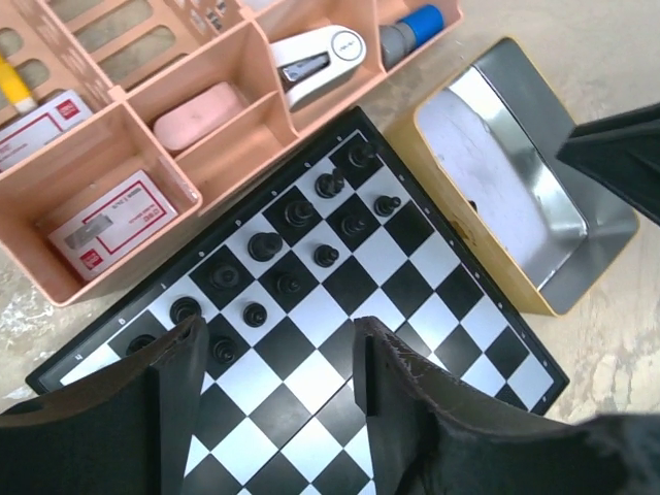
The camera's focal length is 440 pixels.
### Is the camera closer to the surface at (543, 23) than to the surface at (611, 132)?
No.

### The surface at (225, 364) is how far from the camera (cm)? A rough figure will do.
Depth: 28 centimetres.

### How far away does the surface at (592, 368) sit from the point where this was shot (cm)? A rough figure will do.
It's 40 centimetres away.

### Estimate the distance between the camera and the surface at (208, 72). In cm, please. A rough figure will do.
I'd estimate 25 centimetres.

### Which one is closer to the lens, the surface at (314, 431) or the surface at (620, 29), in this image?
Should be the surface at (314, 431).

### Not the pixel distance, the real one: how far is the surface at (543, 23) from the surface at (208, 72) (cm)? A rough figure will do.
About 32 centimetres.

